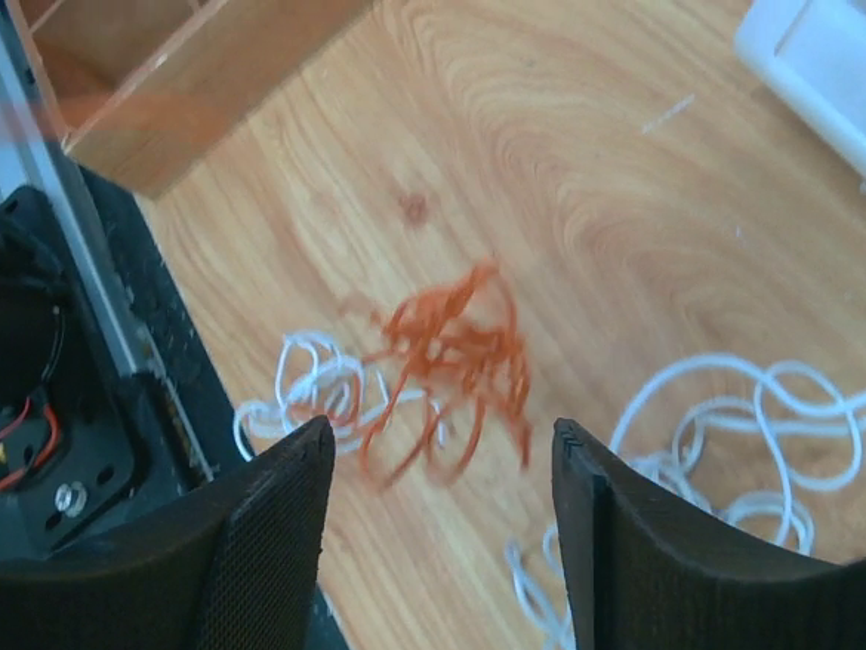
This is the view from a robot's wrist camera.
- left shift needed to align gripper with the wooden organiser at <154, 67>? (yes/no)
- Yes.
- How much more forward travel do the fingers need to be level with the wooden organiser at <154, 67>?
- 19.0 cm.
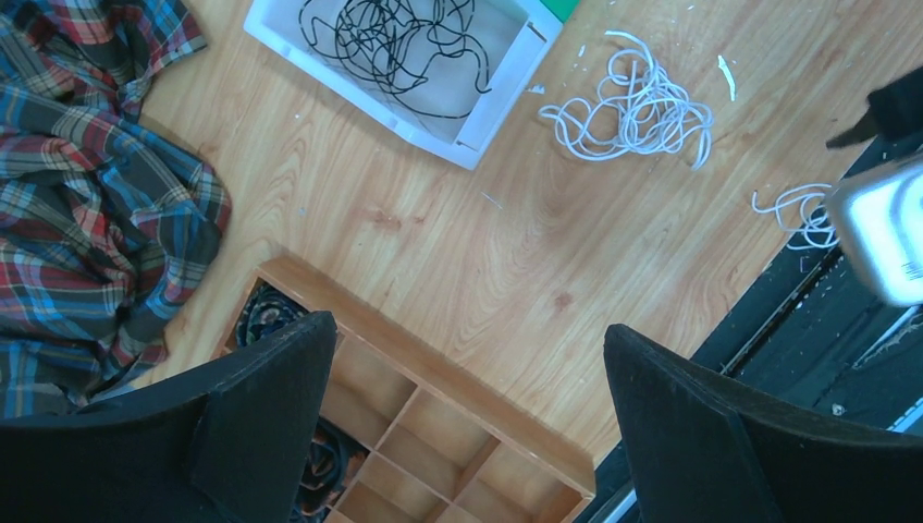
- How much more forward travel do the fingers need to be level with the wooden organiser at <466, 463>?
- 6.4 cm.
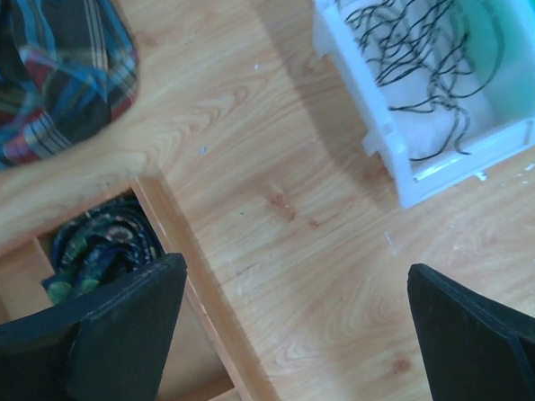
- How much more forward travel do the fingers need to be level with the white bin at <508, 110>?
- 17.8 cm.
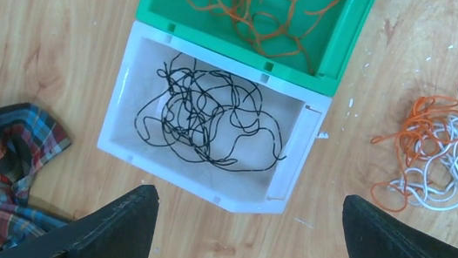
- How much more forward travel do the fingers need to be level with the white bin at <242, 191>?
- 10.6 cm.
